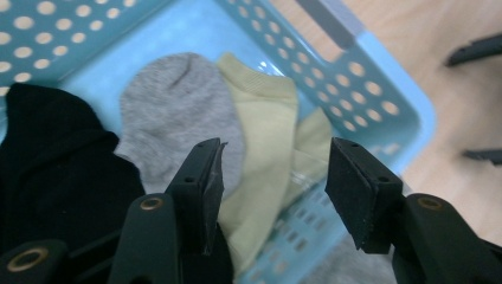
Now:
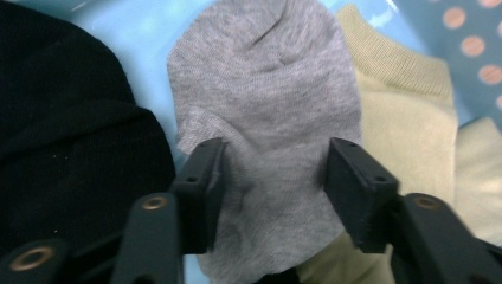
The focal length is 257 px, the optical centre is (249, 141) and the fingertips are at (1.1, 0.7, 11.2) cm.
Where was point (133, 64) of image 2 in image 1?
[99, 106]
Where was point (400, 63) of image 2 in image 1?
[262, 82]
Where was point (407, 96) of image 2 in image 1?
[268, 101]
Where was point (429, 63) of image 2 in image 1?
[279, 80]
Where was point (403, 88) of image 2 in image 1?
[266, 96]
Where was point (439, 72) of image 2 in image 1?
[286, 85]
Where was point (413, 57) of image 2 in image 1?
[269, 78]
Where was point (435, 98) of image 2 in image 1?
[285, 100]
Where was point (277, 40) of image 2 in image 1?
[185, 81]
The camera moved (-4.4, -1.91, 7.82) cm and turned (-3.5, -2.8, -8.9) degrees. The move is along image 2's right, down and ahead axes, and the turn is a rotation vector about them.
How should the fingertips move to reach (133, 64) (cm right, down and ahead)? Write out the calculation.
In image 1: (99, 106)
Lens distortion: small, but the shift is too small to rely on once the turn is undone
Depth ≈ 12.1 cm
Right of the camera = (x - centre x) * depth / focal length = (133 - 249) * 12.1 / 257 = -5.5 cm
Down from the camera = (y - centre y) * depth / focal length = (64 - 141) * 12.1 / 257 = -3.6 cm
Offset = (right, down, depth) - fingertips = (-5.5, -3.6, 12.1) - (1.1, 0.7, 11.2) = (-6.6, -4.3, 0.9) cm
Between the fingers? no
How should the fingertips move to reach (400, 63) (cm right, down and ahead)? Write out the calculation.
In image 1: (262, 82)
Lens distortion: small
Corrected for the turn = (262, 82) rotated by (3.5, 2.8, 8.9) degrees = (285, 69)
Disparity in x = 285 - 400 = -115 px
Pixels from centre = 285 - 249 = 36 px
Depth = (focal length * move right - pixels from centre * move ahead) / disparity = (257 * (-4.4) - 36 * 7.82) / (-115) = (-1130.8 - 281.52) / (-115) = -1412.32 / (-115) = 12.3 cm
Right of the camera = (x - centre x) * depth / focal length = (400 - 249) * 12.3 / 257 = 7.2 cm
Down from the camera = (y - centre y) * depth / focal length = (63 - 141) * 12.3 / 257 = -3.7 cm
Offset = (right, down, depth) - fingertips = (7.2, -3.7, 12.3) - (1.1, 0.7, 11.2) = (6.1, -4.4, 1.1) cm
Between the fingers? no
